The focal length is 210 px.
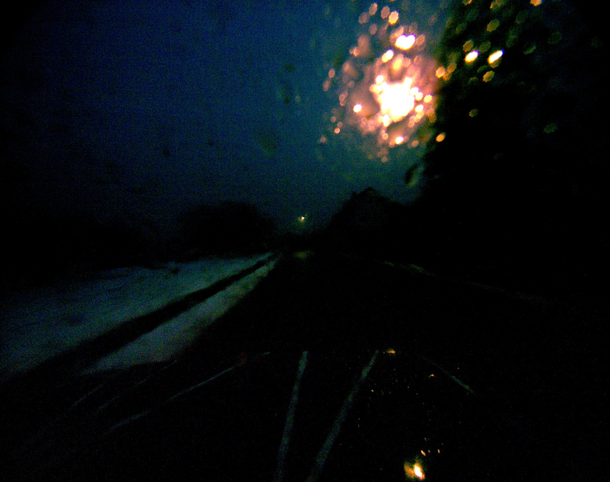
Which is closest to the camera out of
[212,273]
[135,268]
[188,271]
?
[212,273]

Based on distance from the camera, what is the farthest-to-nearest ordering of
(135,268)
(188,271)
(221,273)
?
(135,268) → (188,271) → (221,273)

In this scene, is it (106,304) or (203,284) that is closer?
(106,304)

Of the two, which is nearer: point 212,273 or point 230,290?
point 230,290

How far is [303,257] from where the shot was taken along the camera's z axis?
23.7 meters

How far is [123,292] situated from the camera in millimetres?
8055

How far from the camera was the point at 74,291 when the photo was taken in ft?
36.0

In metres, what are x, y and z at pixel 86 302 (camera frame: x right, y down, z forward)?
(-7.33, 1.96, 7.15)

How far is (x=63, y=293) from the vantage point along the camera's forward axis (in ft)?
35.4

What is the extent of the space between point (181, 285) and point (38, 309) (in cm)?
427

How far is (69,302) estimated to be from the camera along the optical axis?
7442 mm

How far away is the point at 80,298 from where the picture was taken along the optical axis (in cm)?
814

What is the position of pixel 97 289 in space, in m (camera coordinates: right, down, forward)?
(-10.50, 2.30, 10.79)

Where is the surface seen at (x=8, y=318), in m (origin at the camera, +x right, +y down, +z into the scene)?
(-8.31, 2.09, 5.98)

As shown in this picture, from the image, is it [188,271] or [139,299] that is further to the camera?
[188,271]

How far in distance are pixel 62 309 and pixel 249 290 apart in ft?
17.1

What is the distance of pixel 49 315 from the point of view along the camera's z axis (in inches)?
227

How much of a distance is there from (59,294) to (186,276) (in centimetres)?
616

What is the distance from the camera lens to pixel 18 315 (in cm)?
627

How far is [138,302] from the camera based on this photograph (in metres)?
5.74

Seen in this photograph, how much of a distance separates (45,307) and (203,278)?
15.8 feet

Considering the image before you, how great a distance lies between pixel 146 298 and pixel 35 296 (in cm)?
965

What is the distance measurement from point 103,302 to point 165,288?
1.62 metres
